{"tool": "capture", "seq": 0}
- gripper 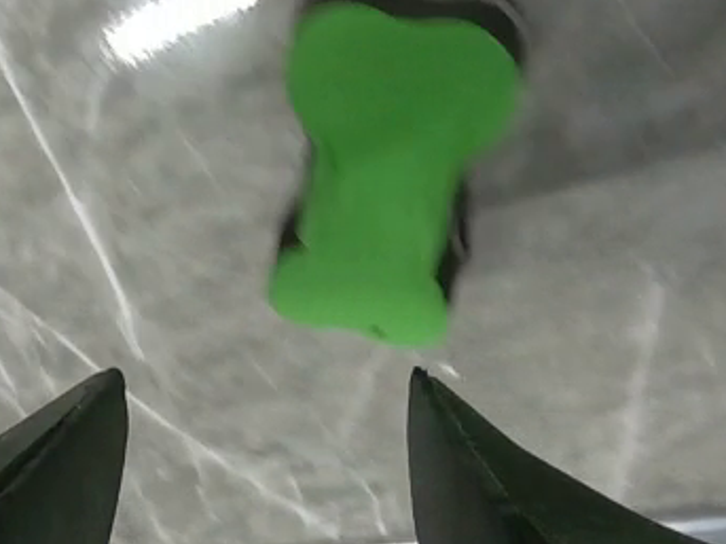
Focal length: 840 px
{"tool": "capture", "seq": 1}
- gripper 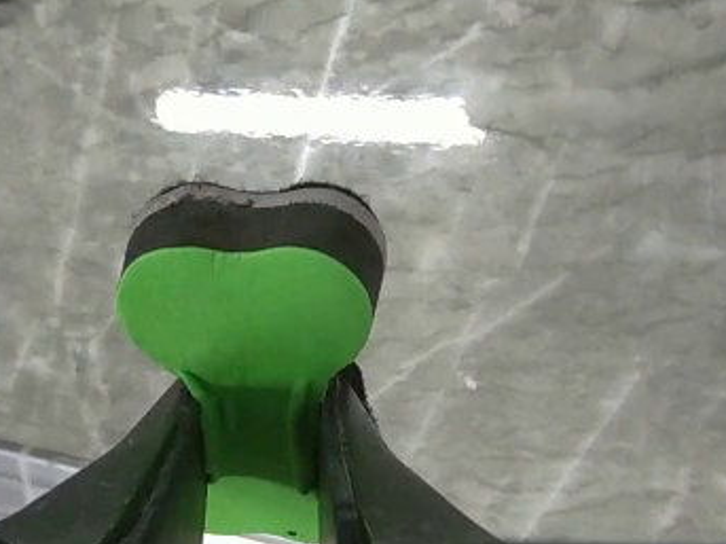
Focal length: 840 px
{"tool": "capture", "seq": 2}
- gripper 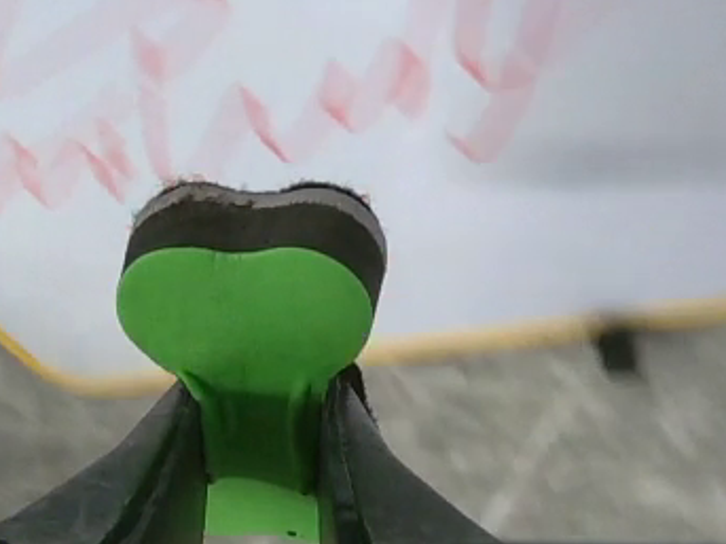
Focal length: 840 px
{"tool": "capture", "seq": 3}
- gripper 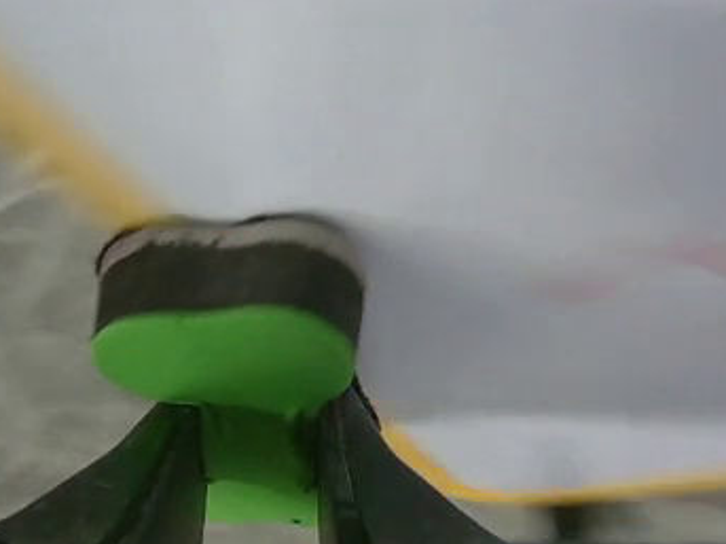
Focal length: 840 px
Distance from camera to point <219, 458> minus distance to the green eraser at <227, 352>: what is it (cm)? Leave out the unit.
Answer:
2.1
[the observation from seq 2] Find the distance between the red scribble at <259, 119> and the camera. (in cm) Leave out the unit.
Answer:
23.3
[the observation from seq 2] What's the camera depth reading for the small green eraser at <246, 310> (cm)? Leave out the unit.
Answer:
11.3
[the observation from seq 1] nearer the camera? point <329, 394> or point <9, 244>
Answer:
point <329, 394>
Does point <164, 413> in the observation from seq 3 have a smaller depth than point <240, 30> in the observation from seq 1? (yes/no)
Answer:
yes
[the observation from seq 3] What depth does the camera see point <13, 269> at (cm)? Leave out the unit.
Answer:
27.9
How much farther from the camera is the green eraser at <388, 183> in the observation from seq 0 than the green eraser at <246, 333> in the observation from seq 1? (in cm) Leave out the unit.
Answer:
2.6
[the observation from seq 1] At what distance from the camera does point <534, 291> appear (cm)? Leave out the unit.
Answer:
27.1
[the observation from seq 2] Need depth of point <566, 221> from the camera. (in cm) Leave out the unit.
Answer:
24.6
